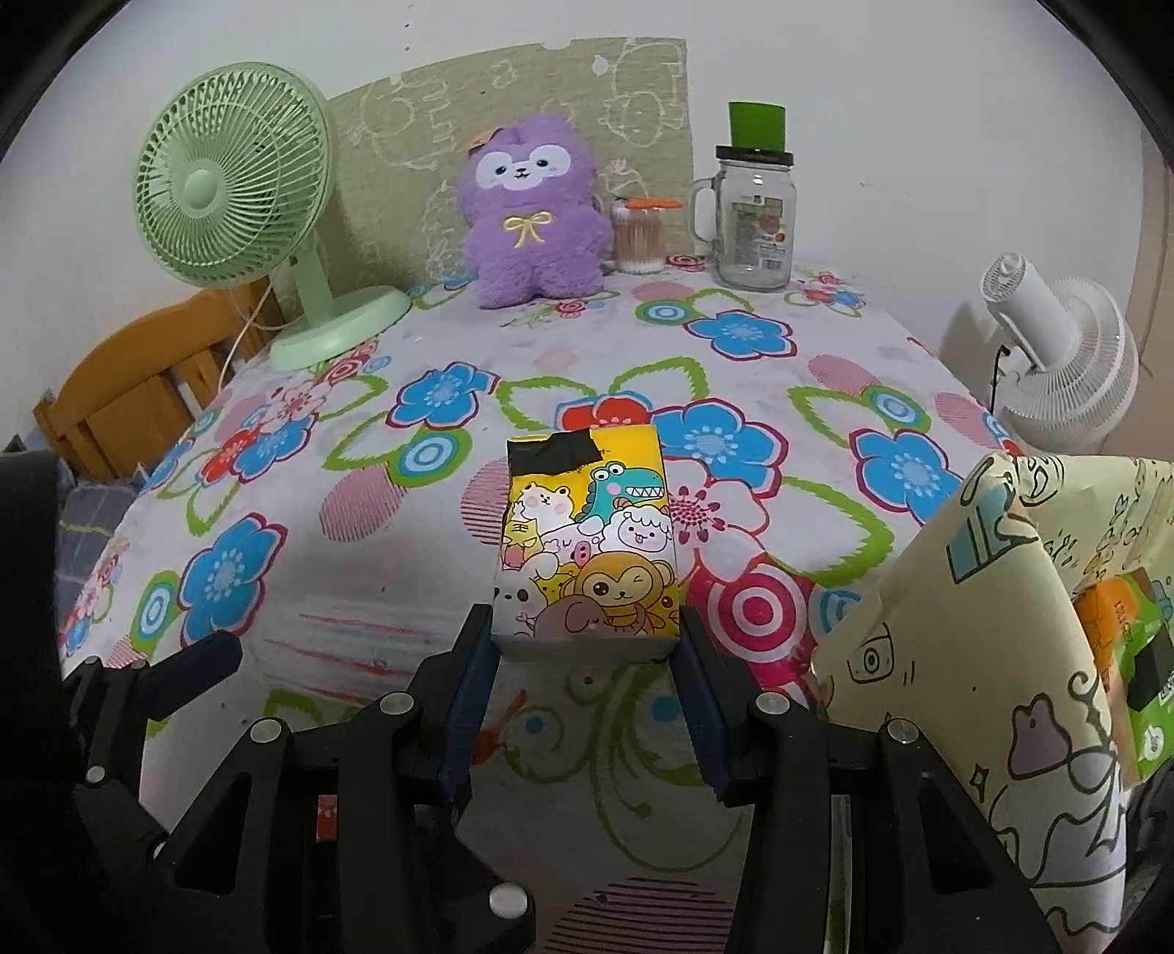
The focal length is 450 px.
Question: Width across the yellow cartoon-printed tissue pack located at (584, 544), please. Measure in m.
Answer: around 0.047 meters

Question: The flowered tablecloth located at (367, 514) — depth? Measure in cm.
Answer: around 20.8 centimeters

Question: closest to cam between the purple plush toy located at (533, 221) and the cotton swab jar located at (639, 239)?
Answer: the purple plush toy

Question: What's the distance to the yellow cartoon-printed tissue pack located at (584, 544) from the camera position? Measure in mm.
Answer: around 122 millimeters

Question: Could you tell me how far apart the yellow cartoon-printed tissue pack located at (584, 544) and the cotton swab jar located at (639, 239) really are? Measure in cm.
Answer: around 39.1 centimeters

